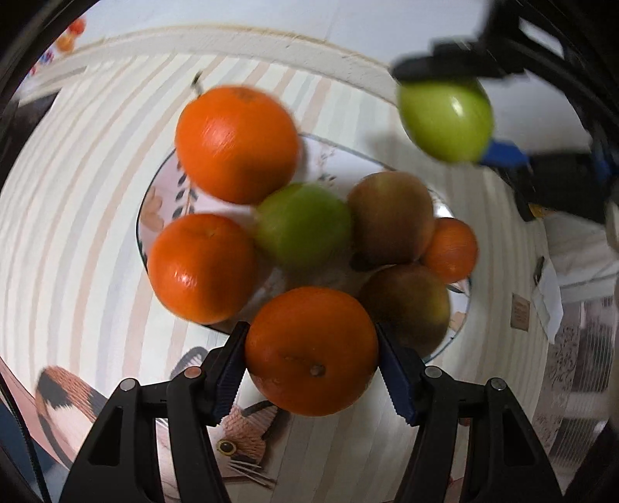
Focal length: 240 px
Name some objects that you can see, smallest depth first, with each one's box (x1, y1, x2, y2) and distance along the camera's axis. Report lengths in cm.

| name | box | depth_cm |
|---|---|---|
| brown pear | [358, 264, 451, 358] | 12.4 |
| brown pear | [347, 171, 435, 269] | 13.7 |
| oval floral plate | [136, 135, 470, 361] | 14.7 |

